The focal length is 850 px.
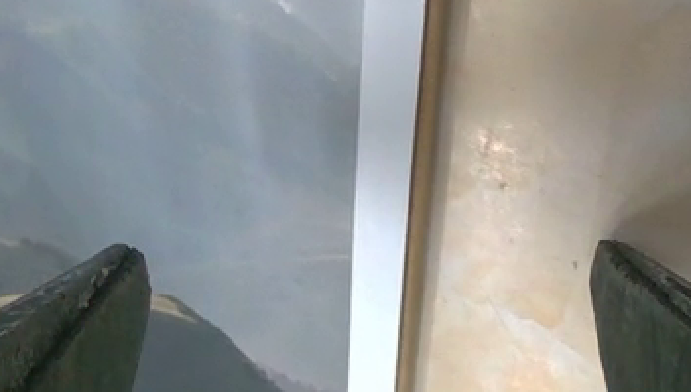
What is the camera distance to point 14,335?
0.10m

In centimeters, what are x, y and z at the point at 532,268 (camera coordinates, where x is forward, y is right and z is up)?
(15.8, 3.5, -1.3)

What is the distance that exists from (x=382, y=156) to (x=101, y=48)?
76 mm

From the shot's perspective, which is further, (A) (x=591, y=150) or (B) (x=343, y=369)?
(B) (x=343, y=369)

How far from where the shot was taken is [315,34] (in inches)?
6.29

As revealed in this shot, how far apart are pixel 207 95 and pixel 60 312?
81mm

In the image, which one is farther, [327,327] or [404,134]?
[327,327]

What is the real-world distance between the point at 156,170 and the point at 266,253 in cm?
3.4

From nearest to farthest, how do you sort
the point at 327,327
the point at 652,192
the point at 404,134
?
1. the point at 652,192
2. the point at 404,134
3. the point at 327,327

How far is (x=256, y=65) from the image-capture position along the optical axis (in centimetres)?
17.2

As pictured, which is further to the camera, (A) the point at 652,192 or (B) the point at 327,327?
(B) the point at 327,327

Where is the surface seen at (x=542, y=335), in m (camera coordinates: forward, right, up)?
(0.164, 0.038, -0.027)

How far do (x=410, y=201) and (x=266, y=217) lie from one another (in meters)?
0.04

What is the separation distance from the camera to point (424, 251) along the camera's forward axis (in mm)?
171

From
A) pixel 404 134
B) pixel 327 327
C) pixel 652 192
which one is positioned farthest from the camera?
pixel 327 327

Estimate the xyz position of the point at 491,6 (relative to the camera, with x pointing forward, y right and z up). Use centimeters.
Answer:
(13.8, 2.4, 3.1)

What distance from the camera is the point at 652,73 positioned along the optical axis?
0.418ft

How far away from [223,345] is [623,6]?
0.14m

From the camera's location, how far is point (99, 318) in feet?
0.41

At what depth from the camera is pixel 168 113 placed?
194mm

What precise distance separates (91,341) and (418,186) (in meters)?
0.07

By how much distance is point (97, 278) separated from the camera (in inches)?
4.95

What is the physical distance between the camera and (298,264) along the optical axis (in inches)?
7.56
